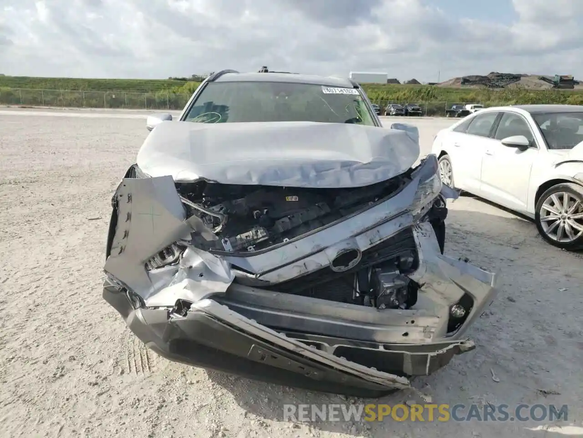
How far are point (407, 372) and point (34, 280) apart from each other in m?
3.34

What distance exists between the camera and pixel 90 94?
3778cm

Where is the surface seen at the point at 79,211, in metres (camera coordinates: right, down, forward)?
(-2.92, -0.10, 6.04)

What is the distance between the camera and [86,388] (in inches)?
103

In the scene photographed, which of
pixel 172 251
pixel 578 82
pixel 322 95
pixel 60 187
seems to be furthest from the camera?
pixel 578 82

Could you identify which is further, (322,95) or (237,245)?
(322,95)

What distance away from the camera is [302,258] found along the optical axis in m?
2.30

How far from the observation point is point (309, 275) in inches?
95.2

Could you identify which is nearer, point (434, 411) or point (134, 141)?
point (434, 411)

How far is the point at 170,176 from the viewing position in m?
2.42

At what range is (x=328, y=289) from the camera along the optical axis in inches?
99.0

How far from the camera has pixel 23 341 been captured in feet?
9.96

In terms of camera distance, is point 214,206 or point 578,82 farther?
point 578,82

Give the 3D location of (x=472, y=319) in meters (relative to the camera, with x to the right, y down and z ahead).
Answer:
(0.98, 0.54, 2.38)

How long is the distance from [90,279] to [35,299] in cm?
50

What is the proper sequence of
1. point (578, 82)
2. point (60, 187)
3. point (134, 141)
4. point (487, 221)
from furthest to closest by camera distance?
point (578, 82) > point (134, 141) > point (60, 187) > point (487, 221)

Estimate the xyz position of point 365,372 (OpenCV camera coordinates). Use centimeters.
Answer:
(38, 78, 222)

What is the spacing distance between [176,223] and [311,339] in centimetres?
92

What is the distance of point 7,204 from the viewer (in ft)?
20.4

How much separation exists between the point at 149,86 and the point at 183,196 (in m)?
76.8

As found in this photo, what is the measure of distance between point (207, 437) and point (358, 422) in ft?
2.75

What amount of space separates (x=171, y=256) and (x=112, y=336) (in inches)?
47.0

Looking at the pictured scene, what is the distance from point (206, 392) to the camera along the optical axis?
8.69ft
